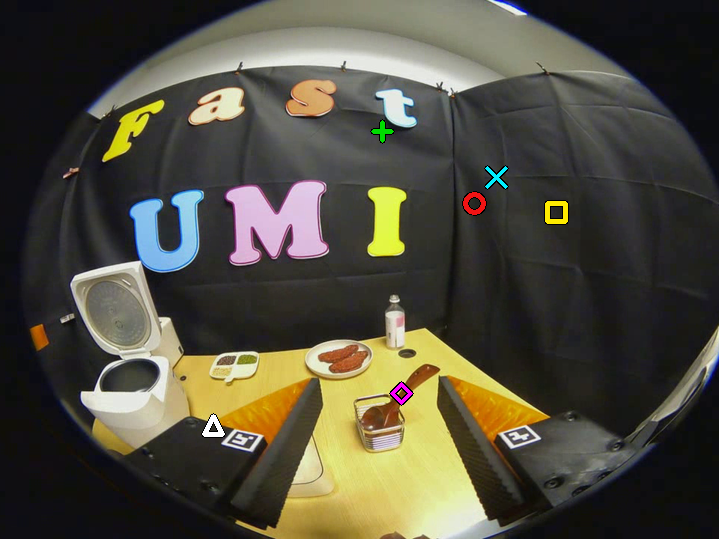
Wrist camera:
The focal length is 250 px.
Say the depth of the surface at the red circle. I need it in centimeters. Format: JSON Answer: {"result_cm": 90.3}
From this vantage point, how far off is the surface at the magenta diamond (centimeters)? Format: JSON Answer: {"result_cm": 32.3}
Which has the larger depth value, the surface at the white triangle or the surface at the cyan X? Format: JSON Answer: {"result": "surface at the cyan X"}
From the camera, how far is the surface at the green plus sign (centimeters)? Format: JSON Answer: {"result_cm": 85.1}
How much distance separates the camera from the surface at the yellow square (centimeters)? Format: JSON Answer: {"result_cm": 58.9}
